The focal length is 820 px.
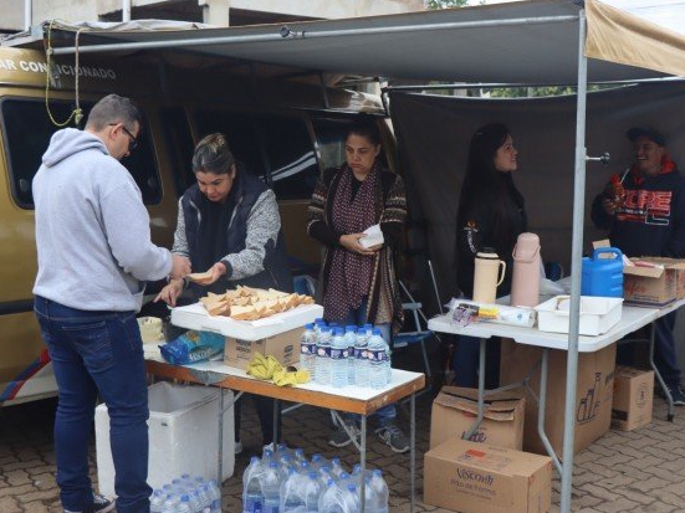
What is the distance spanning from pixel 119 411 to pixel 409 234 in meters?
4.07

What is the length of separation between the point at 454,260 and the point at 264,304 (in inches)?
155

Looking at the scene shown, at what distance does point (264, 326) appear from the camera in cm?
342

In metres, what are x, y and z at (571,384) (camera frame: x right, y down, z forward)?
(0.88, 0.49, 3.21)

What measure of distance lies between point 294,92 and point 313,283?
1580 millimetres

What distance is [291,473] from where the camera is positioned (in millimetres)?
3580

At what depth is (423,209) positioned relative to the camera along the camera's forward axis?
7.22 meters

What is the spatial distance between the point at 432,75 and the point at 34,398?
3.30 m

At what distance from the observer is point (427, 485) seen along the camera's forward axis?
3998 millimetres

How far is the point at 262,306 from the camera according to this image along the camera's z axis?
3576 millimetres

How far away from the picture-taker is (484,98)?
23.0 feet

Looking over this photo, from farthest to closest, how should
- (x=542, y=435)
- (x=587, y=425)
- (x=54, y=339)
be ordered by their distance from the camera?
(x=587, y=425), (x=542, y=435), (x=54, y=339)

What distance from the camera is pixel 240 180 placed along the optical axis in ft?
13.6

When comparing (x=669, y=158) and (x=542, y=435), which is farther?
(x=669, y=158)

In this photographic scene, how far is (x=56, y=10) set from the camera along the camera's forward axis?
1457 cm

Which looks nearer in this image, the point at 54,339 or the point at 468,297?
the point at 54,339

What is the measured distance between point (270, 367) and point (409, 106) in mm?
4097

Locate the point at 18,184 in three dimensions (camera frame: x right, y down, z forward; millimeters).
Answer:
(-1592, -354, 4002)

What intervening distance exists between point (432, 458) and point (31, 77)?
9.08ft

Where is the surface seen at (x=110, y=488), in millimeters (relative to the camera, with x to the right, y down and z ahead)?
(-1097, 1097, 3880)

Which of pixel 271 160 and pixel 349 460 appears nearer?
pixel 349 460

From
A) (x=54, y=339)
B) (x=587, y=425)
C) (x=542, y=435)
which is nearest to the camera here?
(x=54, y=339)

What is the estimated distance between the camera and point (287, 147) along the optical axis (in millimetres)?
5798
